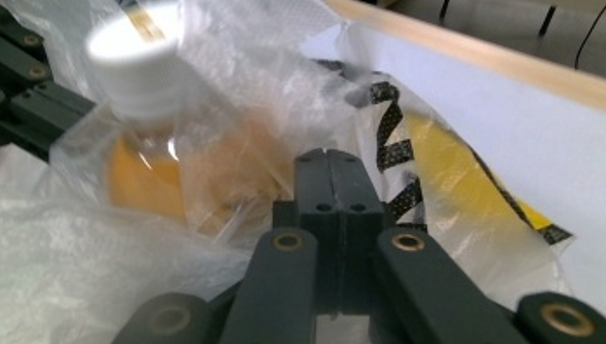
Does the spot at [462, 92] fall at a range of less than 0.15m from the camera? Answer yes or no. no
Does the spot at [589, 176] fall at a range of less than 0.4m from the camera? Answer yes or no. yes
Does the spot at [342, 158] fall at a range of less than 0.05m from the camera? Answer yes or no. no
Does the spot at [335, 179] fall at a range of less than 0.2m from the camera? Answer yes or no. yes
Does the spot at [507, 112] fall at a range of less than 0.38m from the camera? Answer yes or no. yes
